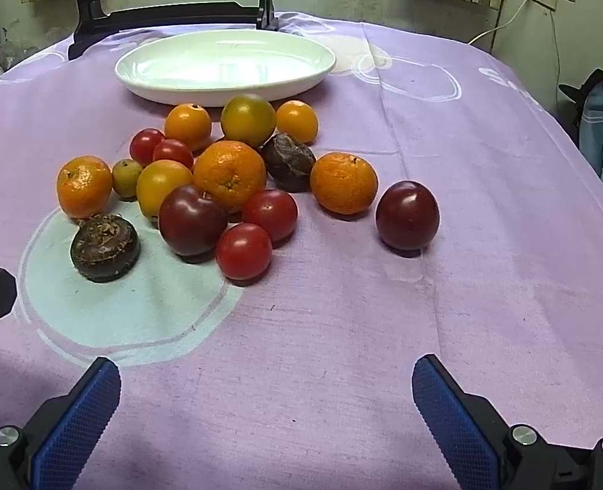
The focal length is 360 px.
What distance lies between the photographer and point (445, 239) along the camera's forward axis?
0.228 meters

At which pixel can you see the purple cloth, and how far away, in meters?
[501,268], 0.213 meters

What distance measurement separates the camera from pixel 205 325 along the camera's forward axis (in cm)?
17.2

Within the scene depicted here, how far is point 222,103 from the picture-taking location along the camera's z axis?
30.3 centimetres

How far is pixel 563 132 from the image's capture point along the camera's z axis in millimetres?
399

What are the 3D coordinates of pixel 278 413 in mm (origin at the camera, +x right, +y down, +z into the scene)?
(-9, 72, 144)

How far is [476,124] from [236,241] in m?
0.313

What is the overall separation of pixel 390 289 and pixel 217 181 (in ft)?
0.382

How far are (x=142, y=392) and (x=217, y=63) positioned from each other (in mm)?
405

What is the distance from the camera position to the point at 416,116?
1.138 ft

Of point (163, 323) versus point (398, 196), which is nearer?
point (163, 323)

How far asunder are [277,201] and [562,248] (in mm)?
225

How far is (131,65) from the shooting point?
14.54 inches

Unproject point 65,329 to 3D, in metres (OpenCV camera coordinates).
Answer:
(-0.123, 0.044, 0.157)

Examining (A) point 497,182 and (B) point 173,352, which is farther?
(A) point 497,182

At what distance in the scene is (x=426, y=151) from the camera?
303 millimetres

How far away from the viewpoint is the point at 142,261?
0.195 metres

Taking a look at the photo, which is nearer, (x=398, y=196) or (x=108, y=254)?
(x=108, y=254)
